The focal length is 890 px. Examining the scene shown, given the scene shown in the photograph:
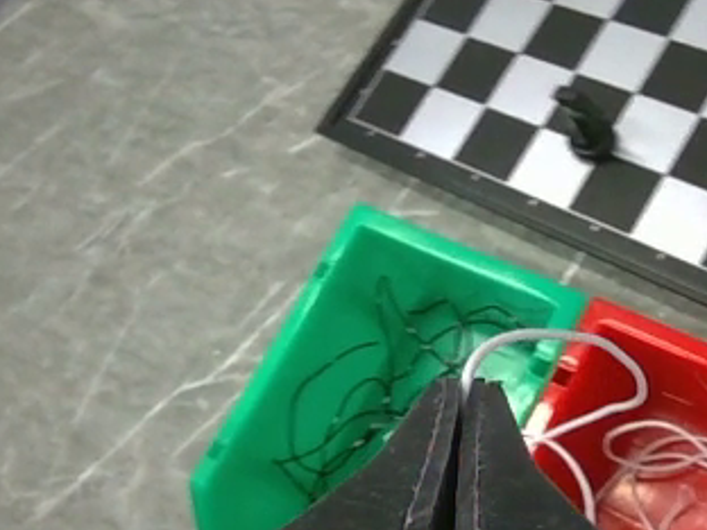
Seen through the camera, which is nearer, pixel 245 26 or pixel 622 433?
pixel 622 433

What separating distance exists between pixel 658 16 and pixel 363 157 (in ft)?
0.588

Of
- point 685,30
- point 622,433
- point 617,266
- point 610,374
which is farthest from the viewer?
point 685,30

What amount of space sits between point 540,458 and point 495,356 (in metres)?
0.102

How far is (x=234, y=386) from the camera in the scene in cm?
49.0

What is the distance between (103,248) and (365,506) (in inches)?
19.89

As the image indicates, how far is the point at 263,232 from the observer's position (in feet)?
1.723

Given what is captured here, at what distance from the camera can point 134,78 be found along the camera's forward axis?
2.050ft

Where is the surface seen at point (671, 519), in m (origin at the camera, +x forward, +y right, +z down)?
(0.361, 0.135, 0.109)

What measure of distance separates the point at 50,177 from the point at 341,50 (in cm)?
21.0

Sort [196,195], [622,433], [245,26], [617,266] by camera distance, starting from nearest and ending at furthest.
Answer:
[622,433]
[617,266]
[196,195]
[245,26]

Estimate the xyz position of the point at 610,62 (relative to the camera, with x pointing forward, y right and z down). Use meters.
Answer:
(0.448, 0.132, -0.105)

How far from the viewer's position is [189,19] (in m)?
0.627

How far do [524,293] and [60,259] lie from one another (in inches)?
13.27

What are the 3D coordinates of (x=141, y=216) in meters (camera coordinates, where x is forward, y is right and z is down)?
(0.570, -0.126, -0.029)

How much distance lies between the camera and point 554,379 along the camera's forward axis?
13.30 inches

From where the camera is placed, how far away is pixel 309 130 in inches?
21.37

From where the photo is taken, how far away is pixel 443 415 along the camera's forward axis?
12.4 centimetres

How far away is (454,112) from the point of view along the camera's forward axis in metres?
0.477

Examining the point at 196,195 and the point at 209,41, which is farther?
the point at 209,41

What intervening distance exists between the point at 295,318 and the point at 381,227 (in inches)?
2.13

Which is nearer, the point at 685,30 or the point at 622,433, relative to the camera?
the point at 622,433

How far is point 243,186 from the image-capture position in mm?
546
